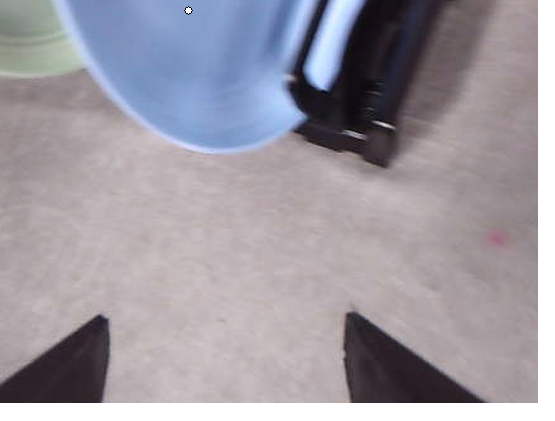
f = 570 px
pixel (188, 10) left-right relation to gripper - Left.
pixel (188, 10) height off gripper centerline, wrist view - Up by 56 millimetres.
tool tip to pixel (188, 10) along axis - 190 millimetres.
